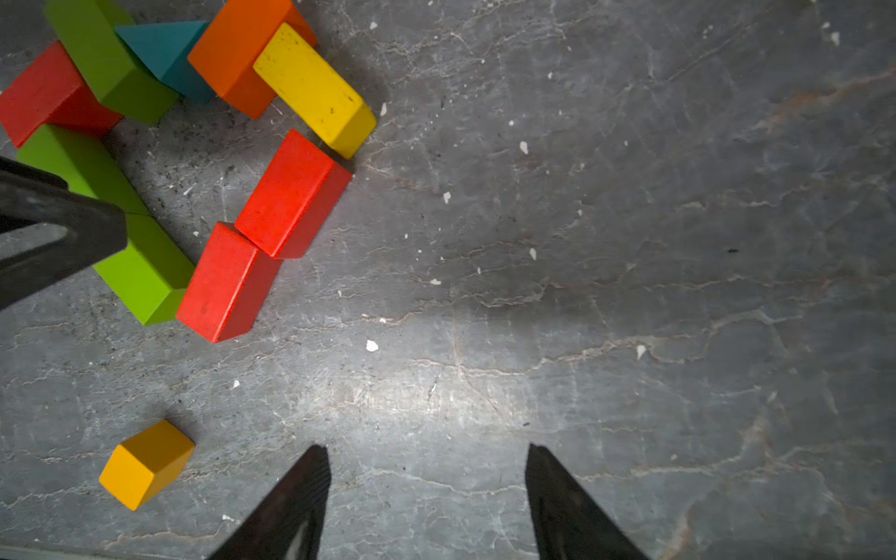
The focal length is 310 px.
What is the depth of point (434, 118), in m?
0.184
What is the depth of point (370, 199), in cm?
19.2
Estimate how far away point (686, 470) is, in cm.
18.1
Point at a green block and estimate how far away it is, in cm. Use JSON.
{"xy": [147, 275], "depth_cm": 18.2}
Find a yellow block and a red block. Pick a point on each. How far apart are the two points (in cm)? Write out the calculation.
Yellow block: at (306, 82), depth ~ 16.3 cm
Red block: at (303, 183), depth ~ 16.6 cm
Gap in the image plane ~ 4.8 cm
Depth gap = 16.6 - 16.3 = 0.3 cm
Straight-line distance = sqrt(gap in the image plane**2 + depth gap**2) = sqrt(4.8**2 + 0.3**2) = 4.8 cm
